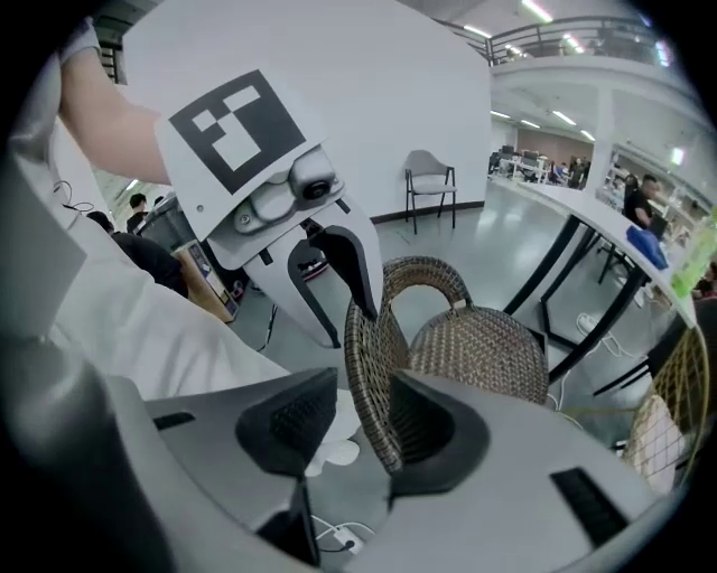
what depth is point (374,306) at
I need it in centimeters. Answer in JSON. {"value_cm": 15.1}
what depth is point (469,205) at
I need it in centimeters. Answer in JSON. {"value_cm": 198.9}
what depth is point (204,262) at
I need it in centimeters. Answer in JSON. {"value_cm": 96.0}
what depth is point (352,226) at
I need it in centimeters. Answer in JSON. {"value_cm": 13.7}
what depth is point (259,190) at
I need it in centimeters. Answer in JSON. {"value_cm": 9.7}
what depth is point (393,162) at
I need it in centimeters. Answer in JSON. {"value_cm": 152.9}
